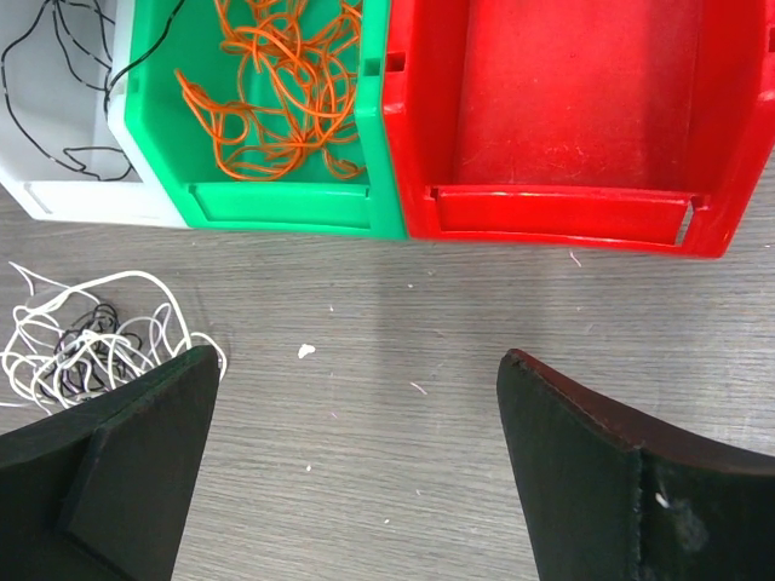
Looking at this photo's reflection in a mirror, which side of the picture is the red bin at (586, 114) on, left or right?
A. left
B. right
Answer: A.
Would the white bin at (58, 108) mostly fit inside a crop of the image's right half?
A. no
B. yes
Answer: A.
